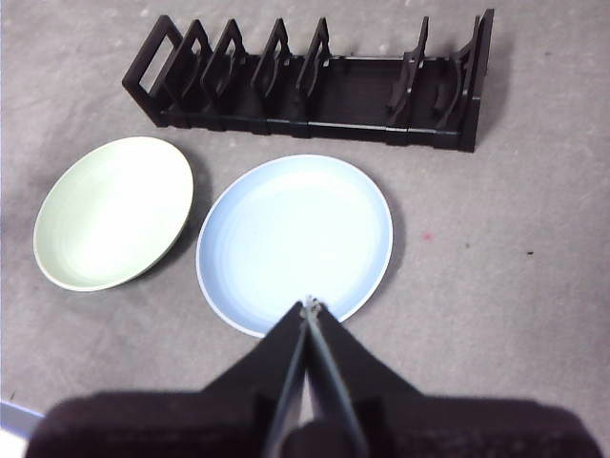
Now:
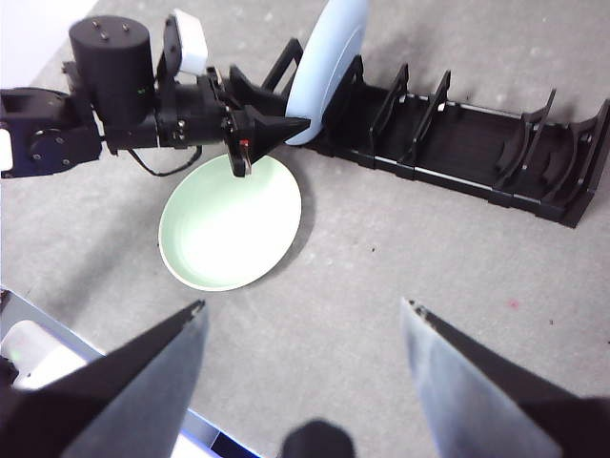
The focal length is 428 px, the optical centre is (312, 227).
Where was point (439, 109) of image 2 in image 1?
[325, 64]
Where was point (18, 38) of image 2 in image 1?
out of view
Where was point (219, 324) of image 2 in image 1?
[114, 329]
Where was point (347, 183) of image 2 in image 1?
[243, 154]
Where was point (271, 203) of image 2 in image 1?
[163, 189]
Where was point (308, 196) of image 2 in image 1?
[202, 174]
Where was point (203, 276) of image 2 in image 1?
[91, 280]
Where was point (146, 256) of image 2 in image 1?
[24, 271]
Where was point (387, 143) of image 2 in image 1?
[278, 106]
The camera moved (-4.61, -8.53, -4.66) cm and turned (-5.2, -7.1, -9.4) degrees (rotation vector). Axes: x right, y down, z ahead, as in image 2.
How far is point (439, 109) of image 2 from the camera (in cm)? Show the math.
Match in image 1: (325, 64)
Lens distortion: small
Corrected for the turn = (325, 64) rotated by (5.2, 7.1, 9.4) degrees = (411, 24)
Disparity in y = 24 - 109 = -85 px
Pixels from centre = 24 - 227 = -203 px
Depth = (focal length * move down - pixels from centre * move ahead) / disparity = (428 * (-8.53) - (-203) * (-4.66)) / (-85) = (-3650.84 - 945.98) / (-85) = -4596.82 / (-85) = 54.1 cm
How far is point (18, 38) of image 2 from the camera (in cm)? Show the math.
Match in image 1: out of view, so can't triangulate
Estimated depth ~ 82.7 cm
